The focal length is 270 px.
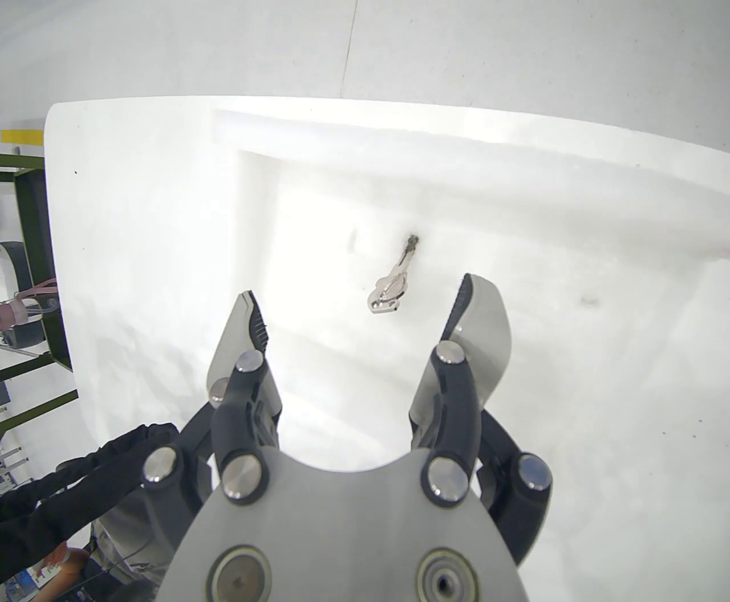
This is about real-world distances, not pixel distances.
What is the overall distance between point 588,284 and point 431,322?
0.271ft

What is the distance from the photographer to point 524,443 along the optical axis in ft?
0.522

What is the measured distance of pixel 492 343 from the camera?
87mm

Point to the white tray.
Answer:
(245,188)

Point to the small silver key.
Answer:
[389,288]

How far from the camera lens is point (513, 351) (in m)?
0.147

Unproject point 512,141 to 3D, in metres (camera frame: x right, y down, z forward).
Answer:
(0.078, -0.075, 0.129)

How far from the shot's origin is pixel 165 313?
0.967 feet

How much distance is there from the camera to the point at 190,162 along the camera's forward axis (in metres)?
0.227

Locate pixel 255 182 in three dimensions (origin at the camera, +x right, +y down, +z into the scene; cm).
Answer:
(-7.8, -8.3, 20.6)

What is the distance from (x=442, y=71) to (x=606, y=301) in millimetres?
712

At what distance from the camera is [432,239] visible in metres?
0.157

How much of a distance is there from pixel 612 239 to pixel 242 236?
0.240 m

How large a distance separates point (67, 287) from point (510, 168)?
587mm

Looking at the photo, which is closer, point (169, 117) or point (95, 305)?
point (169, 117)

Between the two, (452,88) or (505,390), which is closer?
(505,390)

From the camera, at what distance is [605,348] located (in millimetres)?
129

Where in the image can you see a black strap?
(67, 472)

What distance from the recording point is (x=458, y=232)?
0.493 feet

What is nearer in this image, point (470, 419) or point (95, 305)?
point (470, 419)
